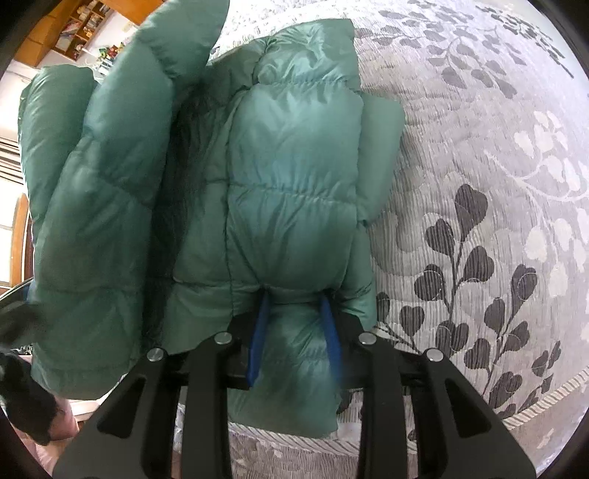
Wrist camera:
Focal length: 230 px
Give the pixel coordinates of a teal quilted puffer jacket.

(294, 165)

Which has the lower depth value, the spot at pixel (281, 387) or the spot at pixel (385, 390)?

The spot at pixel (385, 390)

What's the camera's distance to the spot at pixel (382, 250) (millimeters)?

~129 mm

